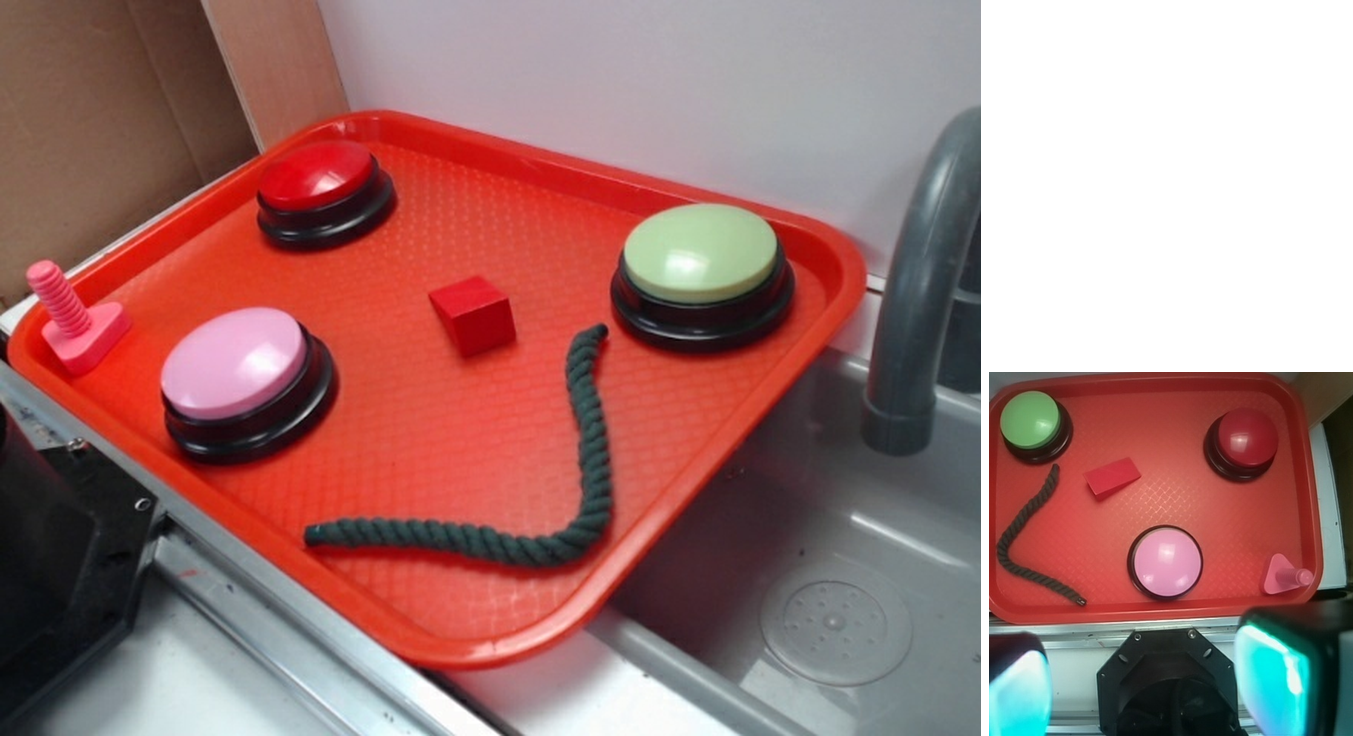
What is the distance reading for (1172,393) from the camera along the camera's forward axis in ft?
1.046

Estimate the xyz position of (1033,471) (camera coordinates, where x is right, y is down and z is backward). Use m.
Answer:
(-0.169, -0.103, -0.291)

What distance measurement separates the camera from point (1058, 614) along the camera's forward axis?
0.271 m

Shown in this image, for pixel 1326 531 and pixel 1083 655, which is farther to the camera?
pixel 1326 531

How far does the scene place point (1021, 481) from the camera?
0.944 ft

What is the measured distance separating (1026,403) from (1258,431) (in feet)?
0.880

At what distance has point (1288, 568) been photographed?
303 mm

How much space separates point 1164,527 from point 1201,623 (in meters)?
0.117

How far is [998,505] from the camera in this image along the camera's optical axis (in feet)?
0.922

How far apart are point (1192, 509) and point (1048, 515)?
0.576 ft

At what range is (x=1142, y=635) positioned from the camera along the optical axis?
0.898ft

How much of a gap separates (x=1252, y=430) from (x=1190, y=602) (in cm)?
20.8

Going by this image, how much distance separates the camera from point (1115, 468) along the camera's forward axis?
11.42 inches

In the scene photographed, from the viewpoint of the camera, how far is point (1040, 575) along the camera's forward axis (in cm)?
27.9

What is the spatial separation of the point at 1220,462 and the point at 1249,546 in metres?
0.105

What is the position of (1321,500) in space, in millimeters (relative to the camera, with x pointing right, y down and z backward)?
(197, -70, -335)

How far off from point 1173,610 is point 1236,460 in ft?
0.602

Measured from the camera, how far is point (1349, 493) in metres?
0.328

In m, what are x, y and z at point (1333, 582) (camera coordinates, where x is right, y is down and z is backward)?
(0.210, 0.037, -0.331)
